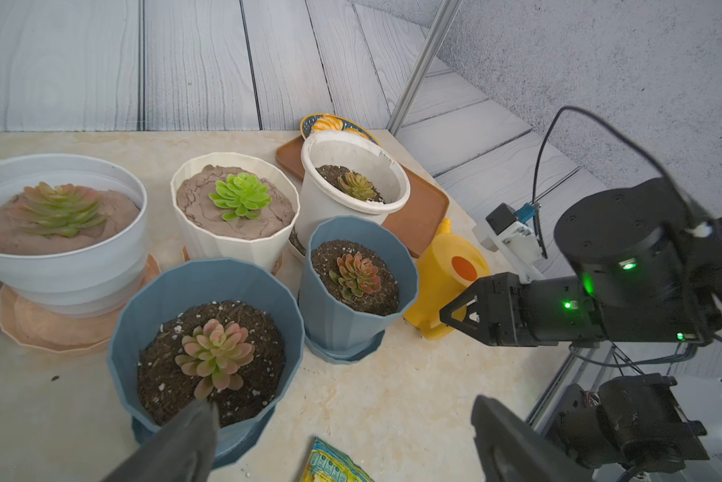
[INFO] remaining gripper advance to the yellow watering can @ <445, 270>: 0.251 m
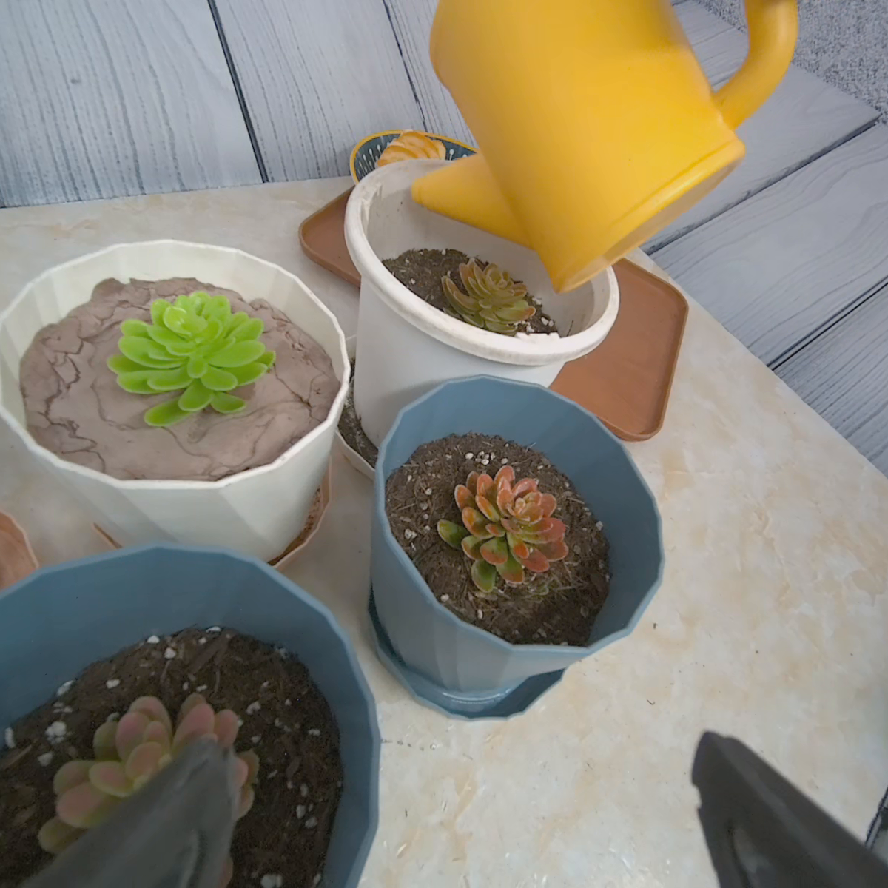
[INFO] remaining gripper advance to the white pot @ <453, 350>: 0.191 m
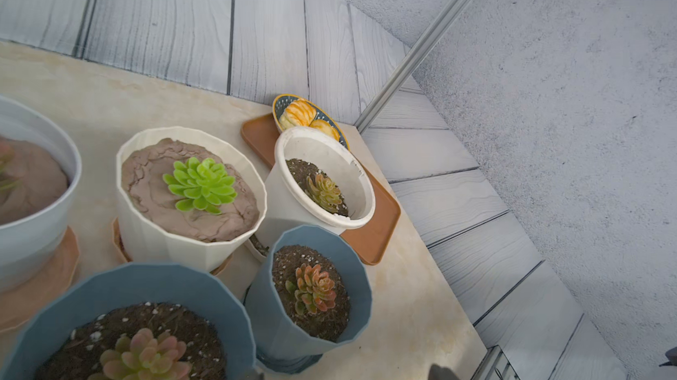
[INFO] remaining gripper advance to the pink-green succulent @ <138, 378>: 0.067 m
